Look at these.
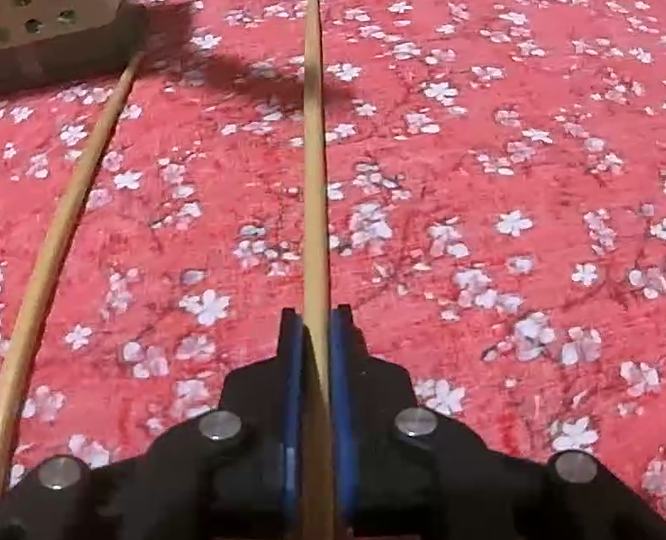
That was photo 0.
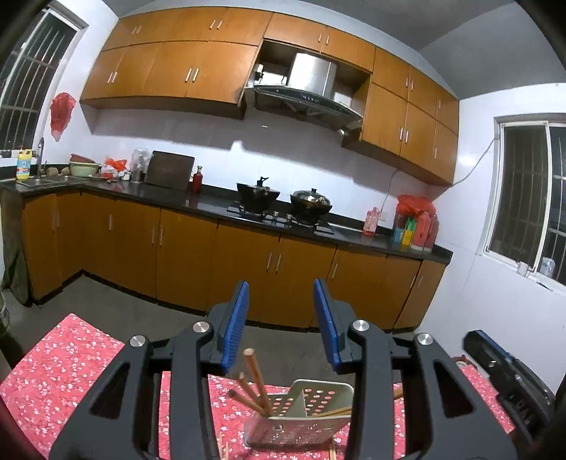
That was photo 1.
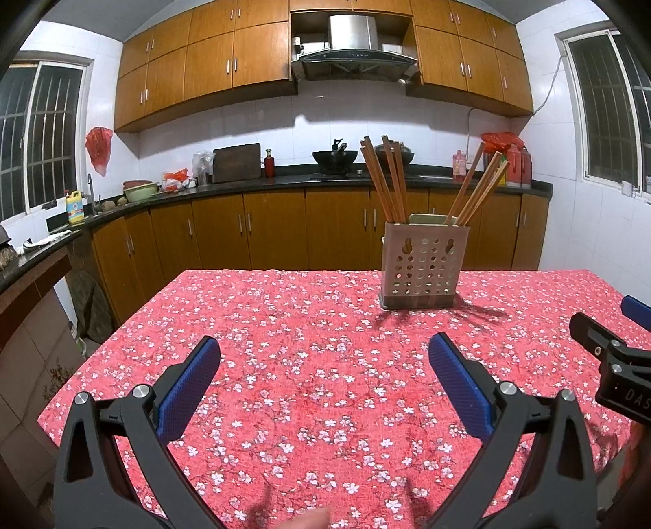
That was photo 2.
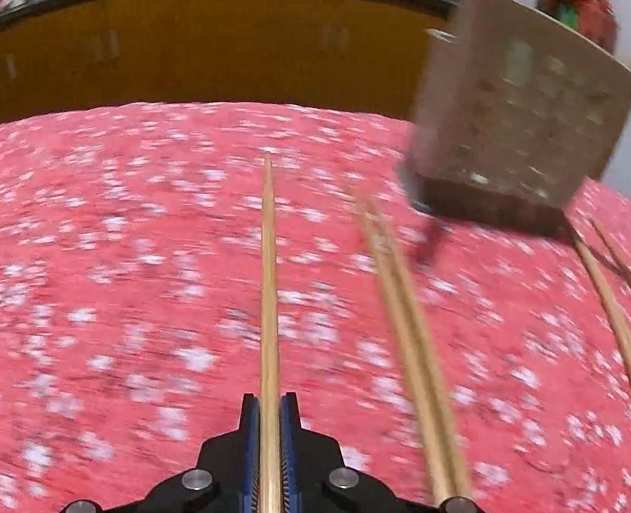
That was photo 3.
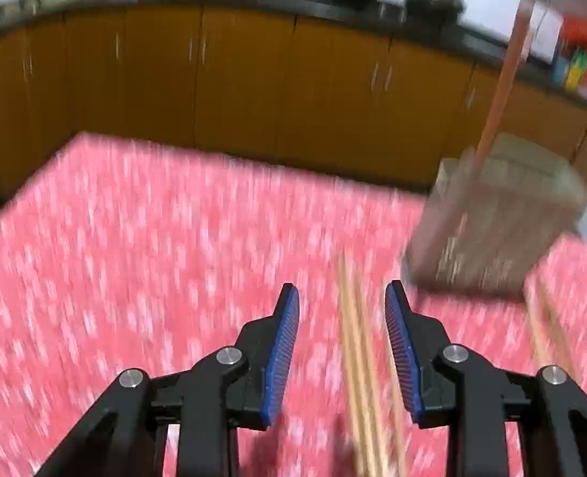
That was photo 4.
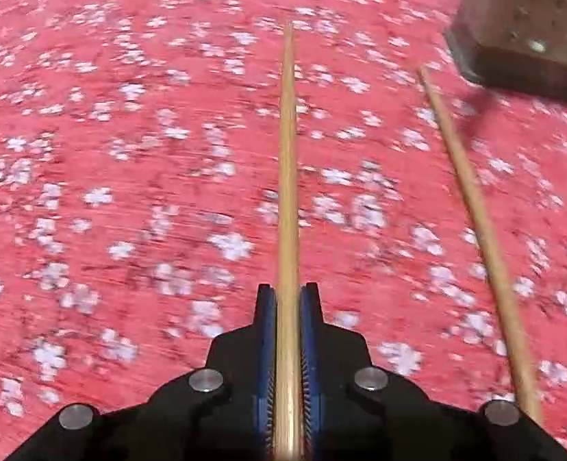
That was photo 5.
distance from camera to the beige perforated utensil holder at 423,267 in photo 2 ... 14.3 inches
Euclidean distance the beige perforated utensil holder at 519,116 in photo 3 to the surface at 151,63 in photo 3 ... 49.5 inches
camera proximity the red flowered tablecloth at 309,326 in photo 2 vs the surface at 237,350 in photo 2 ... the surface at 237,350 in photo 2
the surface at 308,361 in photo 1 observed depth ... 47.4 inches
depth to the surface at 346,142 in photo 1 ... 67.1 inches
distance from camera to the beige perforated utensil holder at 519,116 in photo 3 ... 7.2 inches
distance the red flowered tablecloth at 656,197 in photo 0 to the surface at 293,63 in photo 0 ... 5.9 inches
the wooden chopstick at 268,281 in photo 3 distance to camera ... 6.4 inches
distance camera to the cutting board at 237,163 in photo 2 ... 71.9 inches
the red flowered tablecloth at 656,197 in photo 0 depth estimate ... 6.0 inches
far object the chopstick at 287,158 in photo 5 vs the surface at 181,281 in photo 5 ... the chopstick at 287,158 in photo 5
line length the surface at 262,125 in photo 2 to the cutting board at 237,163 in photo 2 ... 14.7 inches
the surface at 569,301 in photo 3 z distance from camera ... 7.7 inches
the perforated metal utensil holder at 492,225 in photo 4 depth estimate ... 8.9 inches
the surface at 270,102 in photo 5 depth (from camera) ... 7.3 inches
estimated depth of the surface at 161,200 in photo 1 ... 47.8 inches
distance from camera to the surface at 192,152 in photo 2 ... 71.9 inches
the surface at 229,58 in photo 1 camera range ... 46.8 inches
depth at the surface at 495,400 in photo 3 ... 5.5 inches
